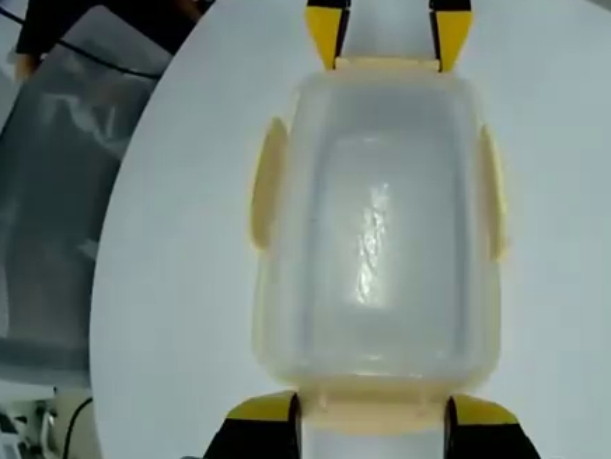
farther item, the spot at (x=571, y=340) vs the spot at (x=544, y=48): the spot at (x=544, y=48)
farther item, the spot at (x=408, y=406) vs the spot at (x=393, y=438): the spot at (x=393, y=438)
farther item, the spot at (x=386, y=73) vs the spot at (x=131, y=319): the spot at (x=131, y=319)
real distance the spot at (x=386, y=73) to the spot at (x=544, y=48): 10 in
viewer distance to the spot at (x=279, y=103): 10 in
